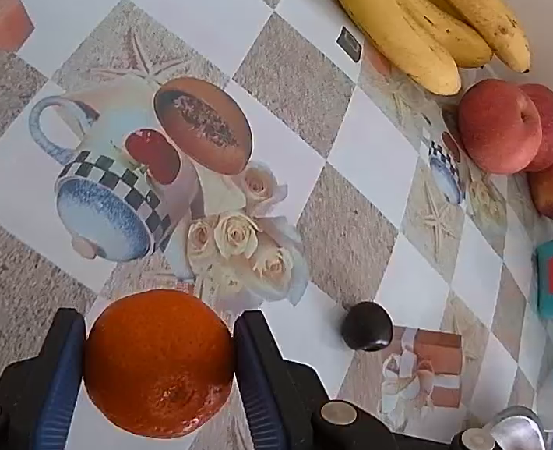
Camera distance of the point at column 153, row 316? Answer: About 0.107 m
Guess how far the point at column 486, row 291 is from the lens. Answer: About 0.344 m
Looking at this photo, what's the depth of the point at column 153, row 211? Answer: About 0.192 m
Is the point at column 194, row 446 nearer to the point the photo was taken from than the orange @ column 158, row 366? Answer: No
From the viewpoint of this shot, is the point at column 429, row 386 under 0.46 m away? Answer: Yes
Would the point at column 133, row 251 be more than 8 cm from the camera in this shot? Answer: Yes
